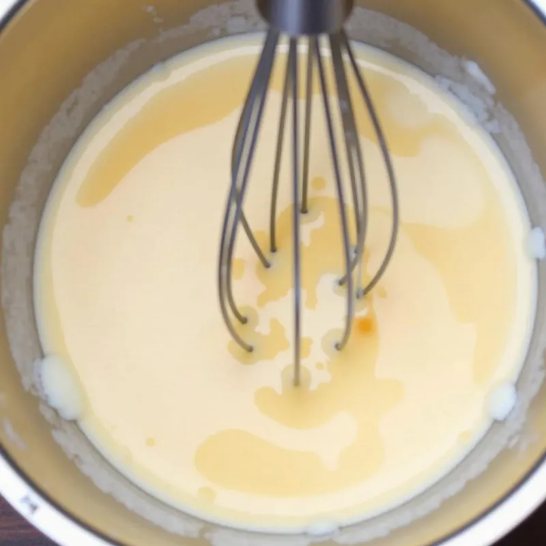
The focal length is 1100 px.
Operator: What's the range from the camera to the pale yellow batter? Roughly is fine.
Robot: 363 mm, roughly.
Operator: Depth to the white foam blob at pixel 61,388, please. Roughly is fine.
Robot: Approximately 361 mm.
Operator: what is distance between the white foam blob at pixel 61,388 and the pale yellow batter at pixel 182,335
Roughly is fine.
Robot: Somewhere around 43 mm.
